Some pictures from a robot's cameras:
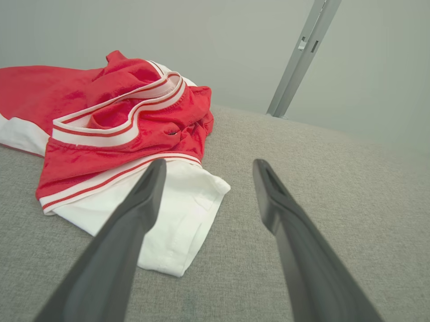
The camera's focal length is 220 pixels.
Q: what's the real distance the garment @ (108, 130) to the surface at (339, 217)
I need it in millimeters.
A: 275 mm
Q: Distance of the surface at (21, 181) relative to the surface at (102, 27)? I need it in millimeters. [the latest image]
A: 574 mm
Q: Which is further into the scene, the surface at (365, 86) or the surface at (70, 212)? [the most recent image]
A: the surface at (365, 86)
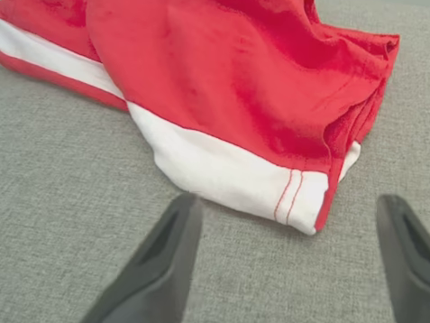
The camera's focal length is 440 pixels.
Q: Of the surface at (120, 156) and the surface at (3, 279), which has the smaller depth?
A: the surface at (3, 279)
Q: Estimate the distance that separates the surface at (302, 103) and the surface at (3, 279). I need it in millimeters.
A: 158 mm
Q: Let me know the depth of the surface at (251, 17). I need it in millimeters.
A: 278 mm
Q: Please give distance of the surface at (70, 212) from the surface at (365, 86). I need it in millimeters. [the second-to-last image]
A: 922 mm
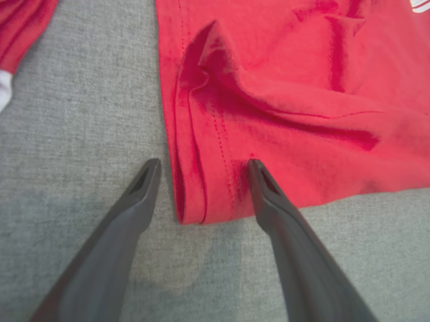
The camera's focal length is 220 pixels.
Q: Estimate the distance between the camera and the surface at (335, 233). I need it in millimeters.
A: 135 mm
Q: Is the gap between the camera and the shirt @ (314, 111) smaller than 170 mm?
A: yes
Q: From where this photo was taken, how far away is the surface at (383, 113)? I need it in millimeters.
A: 138 mm
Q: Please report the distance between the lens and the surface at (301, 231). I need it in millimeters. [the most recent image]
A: 72 mm
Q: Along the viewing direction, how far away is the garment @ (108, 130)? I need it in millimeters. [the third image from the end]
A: 206 mm
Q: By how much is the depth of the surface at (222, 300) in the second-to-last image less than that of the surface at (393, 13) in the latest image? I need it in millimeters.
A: 41 mm
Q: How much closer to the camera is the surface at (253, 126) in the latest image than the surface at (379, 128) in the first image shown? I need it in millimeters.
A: 768 mm
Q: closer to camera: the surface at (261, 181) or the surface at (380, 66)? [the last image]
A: the surface at (261, 181)
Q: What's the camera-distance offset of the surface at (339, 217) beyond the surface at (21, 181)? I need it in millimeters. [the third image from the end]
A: 69 mm
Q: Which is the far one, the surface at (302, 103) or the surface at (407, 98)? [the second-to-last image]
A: the surface at (407, 98)
